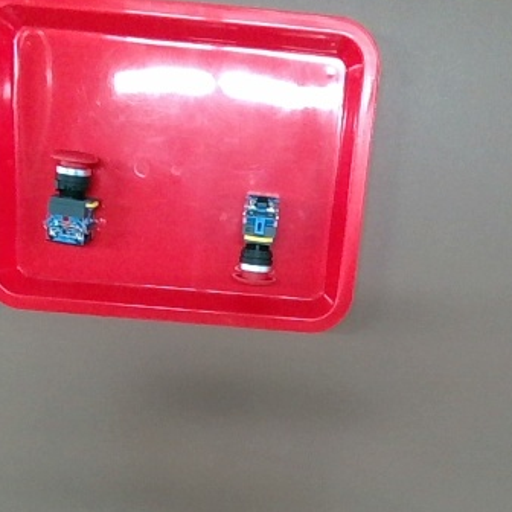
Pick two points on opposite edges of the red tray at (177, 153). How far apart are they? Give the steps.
True size: about 26.3 cm
Opposite edges: (149, 319), (179, 2)
Size in pixels = sqrt((179 - 149)^2 + (319 - 2)^2) = 318 px
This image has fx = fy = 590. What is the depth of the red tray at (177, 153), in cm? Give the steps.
Distance from the camera = focal length * true size / size in pixels = 590 * 26.3 / 318 = 48.8 cm
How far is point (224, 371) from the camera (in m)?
0.574
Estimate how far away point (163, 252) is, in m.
0.544
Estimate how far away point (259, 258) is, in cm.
51.1
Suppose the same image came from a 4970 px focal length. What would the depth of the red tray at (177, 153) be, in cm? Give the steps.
Distance from the camera = focal length * true size / size in pixels = 4970 * 26.3 / 318 = 411.0 cm
